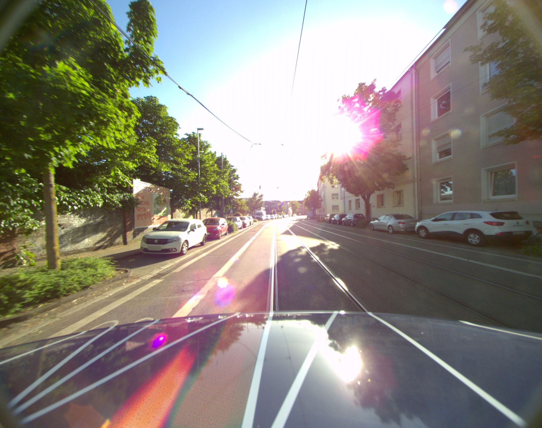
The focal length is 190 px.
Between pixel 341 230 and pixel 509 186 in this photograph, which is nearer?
pixel 509 186

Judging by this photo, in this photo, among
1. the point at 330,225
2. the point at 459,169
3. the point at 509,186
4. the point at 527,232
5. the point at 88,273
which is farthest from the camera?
the point at 330,225

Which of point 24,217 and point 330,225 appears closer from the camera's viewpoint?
point 24,217

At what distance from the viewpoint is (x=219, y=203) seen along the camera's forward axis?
30.8m

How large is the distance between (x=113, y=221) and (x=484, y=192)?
20.2 metres

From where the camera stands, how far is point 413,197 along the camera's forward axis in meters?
16.5

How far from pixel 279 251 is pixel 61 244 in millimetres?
8123

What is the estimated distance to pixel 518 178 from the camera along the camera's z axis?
9.51 meters

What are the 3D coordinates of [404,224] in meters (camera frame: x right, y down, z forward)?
(9.11, 0.61, 13.07)

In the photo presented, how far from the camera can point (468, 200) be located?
39.4ft

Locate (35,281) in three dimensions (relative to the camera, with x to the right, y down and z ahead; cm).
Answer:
(-487, 135, 392)

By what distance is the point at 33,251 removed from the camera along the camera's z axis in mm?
6081

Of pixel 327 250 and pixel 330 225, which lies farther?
pixel 330 225

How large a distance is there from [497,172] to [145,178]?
2226cm

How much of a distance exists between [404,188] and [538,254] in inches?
491

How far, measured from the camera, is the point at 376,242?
10.7 m

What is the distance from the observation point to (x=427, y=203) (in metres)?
15.3

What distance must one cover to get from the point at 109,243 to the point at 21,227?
3.38 m

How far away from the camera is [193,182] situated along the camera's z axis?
1422cm

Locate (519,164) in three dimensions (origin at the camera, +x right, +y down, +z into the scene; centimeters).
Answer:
(1233, -255, 948)

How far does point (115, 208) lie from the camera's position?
350 inches

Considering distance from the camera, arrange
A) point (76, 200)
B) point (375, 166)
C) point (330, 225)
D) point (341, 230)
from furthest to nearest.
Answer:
point (330, 225) > point (341, 230) > point (375, 166) > point (76, 200)

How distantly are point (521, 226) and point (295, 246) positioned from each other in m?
9.05
